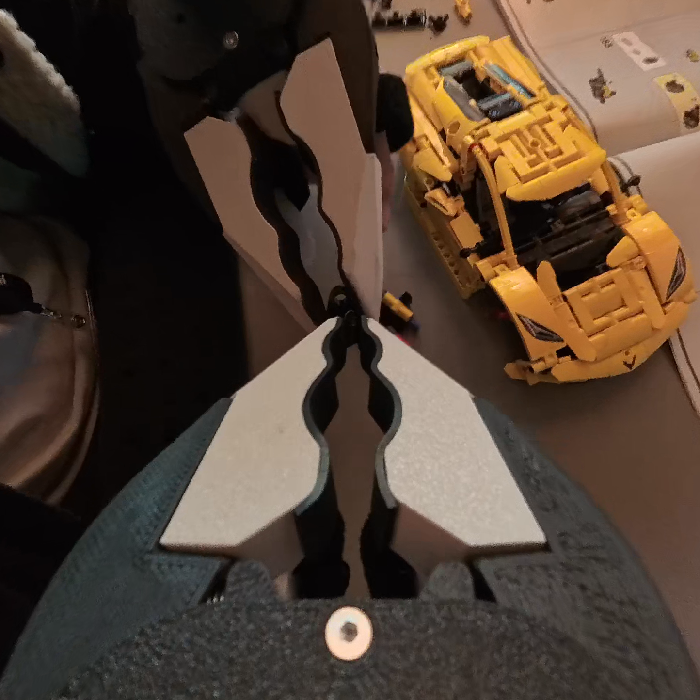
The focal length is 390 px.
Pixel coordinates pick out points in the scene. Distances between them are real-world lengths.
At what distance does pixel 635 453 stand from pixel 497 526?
9.77 inches

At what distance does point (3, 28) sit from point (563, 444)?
38.3 centimetres

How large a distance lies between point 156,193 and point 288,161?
0.564ft

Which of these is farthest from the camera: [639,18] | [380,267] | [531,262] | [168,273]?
[639,18]

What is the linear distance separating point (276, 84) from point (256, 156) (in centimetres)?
3.4

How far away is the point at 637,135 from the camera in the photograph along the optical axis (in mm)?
301

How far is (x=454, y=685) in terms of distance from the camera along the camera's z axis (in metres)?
0.044

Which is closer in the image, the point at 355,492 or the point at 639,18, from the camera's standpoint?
the point at 355,492

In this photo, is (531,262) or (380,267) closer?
(380,267)

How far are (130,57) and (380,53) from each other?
209 millimetres

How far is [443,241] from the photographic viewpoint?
0.291 meters

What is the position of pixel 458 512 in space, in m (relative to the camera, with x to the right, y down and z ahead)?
(0.019, 0.029, 0.068)

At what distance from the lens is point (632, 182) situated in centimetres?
25.7

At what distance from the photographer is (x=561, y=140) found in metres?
0.242

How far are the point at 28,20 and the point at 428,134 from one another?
27.0 centimetres

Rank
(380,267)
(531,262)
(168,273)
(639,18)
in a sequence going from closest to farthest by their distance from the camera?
1. (380,267)
2. (531,262)
3. (168,273)
4. (639,18)

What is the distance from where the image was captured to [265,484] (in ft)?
0.241

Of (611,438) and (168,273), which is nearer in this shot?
(611,438)

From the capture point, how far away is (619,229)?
25.1 cm

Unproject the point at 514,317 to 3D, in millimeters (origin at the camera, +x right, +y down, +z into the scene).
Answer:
(97, -19, 230)

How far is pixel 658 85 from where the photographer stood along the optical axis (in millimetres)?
310

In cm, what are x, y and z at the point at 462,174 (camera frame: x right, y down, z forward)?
(7.5, -11.7, 26.5)

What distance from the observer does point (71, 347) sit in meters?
0.303
